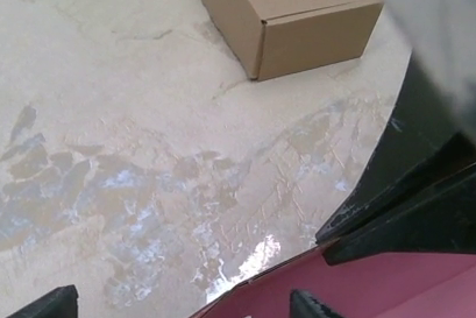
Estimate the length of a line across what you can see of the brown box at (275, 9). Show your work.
Actual size ≈ 13.3 cm
Edge pixels: (208, 9), (379, 9)
Size in pixels = 379 - 208 = 171 px
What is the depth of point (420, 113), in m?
0.096
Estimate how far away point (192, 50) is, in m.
0.360
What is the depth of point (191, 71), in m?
0.349
